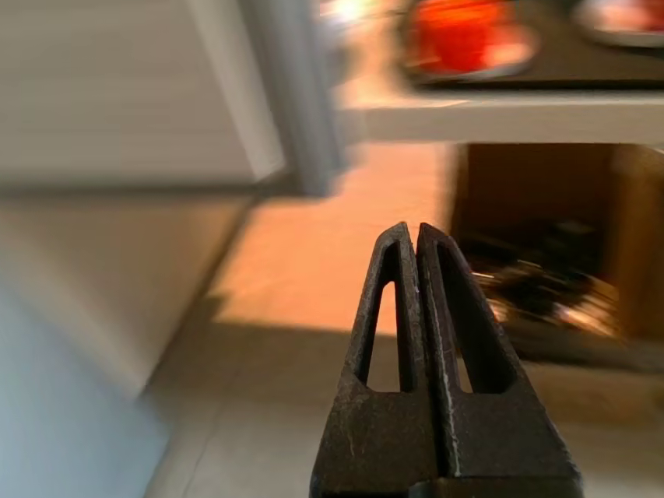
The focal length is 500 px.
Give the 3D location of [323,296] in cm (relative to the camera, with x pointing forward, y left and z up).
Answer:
(139.4, 2.3, -13.2)

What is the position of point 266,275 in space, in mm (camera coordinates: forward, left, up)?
(1490, 190, -77)

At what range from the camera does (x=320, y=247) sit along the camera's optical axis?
1.531 meters

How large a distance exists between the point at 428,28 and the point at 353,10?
0.116 metres

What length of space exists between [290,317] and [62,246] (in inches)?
23.44

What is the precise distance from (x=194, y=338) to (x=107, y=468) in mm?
440

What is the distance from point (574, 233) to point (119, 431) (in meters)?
1.098

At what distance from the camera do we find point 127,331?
3.701 feet

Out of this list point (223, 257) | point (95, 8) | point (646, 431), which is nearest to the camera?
point (95, 8)

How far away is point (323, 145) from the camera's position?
40.2cm

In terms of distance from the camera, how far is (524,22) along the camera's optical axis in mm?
512

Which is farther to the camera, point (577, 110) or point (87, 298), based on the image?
point (87, 298)

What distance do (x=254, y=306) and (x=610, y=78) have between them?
1.144 meters

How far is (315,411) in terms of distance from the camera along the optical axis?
1164 millimetres

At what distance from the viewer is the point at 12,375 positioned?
785 mm

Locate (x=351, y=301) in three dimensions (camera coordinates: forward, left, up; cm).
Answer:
(135.4, -5.2, -14.1)

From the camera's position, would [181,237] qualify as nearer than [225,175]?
No

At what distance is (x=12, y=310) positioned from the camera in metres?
0.780

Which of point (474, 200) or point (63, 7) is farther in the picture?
point (474, 200)

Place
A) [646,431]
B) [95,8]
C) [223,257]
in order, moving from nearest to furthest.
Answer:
[95,8], [646,431], [223,257]

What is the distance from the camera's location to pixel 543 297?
1176mm

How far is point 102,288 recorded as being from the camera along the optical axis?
1.050 metres

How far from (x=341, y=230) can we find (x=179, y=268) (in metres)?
0.502
